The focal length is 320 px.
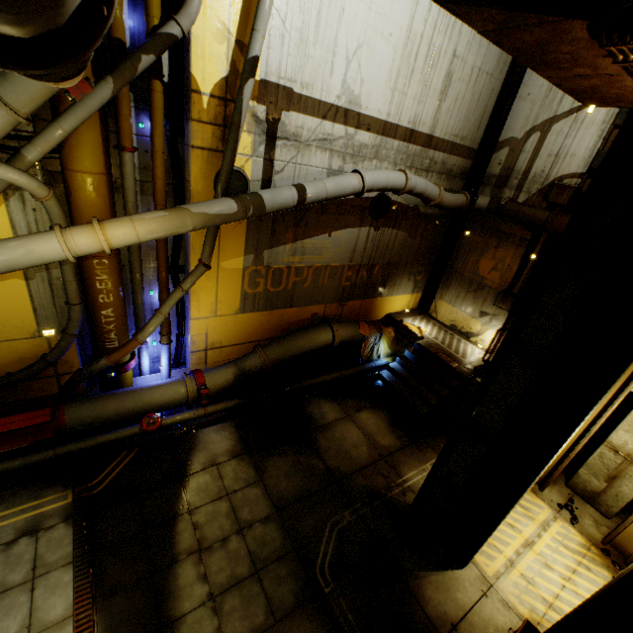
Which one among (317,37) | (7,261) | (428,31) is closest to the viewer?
(7,261)

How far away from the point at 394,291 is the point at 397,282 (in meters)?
0.38

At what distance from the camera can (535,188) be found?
32.0ft

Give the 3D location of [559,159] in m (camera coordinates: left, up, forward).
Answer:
(-7.04, 4.54, 9.17)

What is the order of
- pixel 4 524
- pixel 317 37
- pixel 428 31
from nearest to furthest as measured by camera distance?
pixel 4 524 → pixel 317 37 → pixel 428 31

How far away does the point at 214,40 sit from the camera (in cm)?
573

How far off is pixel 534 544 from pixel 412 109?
10924 millimetres

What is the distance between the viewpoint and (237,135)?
628 cm

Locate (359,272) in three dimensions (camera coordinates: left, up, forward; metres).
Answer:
(-1.46, 1.49, 10.73)

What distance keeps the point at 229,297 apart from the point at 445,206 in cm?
694

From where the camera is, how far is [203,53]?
5.75m

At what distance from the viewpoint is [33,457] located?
6078mm

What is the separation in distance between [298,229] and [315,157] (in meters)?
1.82

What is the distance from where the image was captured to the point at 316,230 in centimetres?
896

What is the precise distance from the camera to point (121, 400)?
23.3ft

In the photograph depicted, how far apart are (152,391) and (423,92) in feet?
34.2

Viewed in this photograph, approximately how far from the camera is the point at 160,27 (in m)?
5.35

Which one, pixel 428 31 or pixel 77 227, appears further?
pixel 428 31

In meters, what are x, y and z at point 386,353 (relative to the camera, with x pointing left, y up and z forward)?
(-2.55, -1.36, 11.59)

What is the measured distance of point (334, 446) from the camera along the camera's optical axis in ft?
26.3

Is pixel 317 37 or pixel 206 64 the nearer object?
pixel 206 64

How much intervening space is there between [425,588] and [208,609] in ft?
12.2

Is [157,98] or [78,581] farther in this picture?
[157,98]
